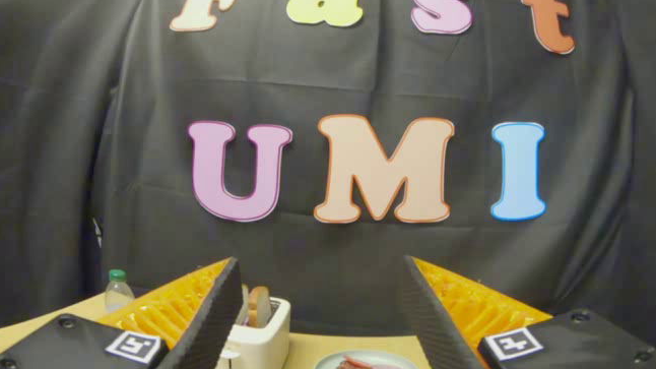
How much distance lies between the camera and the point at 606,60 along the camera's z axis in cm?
70.0

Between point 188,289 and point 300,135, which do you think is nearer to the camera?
point 188,289

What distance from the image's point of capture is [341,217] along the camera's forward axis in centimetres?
83.6

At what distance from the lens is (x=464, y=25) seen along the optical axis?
0.841 metres

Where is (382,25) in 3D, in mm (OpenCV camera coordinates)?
(162, -526, 862)

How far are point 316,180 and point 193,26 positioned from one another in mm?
700

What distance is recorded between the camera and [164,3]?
90.7 centimetres

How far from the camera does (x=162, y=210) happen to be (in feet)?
2.878

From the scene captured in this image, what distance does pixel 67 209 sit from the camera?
797mm

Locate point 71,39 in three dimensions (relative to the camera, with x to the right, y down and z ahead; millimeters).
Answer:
(-834, -482, 727)

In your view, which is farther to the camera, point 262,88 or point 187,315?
point 262,88

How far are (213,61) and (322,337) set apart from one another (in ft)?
3.050

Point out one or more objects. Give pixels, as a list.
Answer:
- clear plastic bottle (117,290)

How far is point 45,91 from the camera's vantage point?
2.264ft

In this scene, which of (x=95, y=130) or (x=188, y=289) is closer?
(x=188, y=289)

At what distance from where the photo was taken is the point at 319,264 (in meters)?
0.841

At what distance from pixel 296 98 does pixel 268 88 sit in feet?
0.287

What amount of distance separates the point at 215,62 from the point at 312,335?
90.9cm
